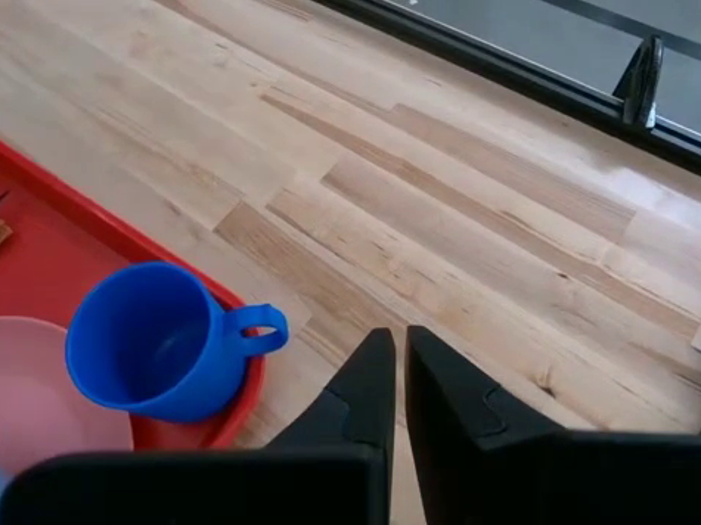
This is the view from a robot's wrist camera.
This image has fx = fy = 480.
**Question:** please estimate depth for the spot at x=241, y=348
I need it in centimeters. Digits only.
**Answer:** 31.8

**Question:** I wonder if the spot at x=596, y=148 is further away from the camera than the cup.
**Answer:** yep

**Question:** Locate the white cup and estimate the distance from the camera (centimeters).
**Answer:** not in frame

